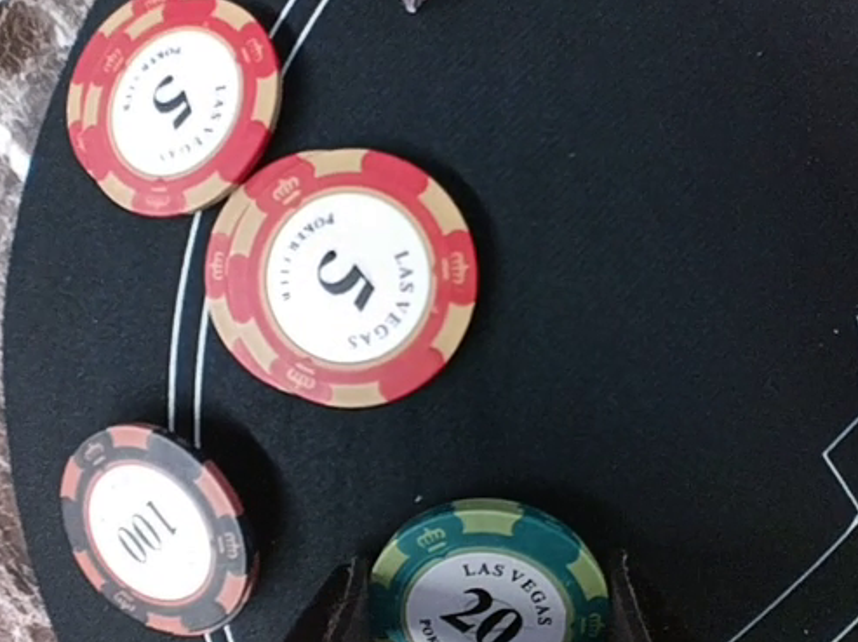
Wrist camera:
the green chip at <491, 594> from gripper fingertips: 0.4 in.
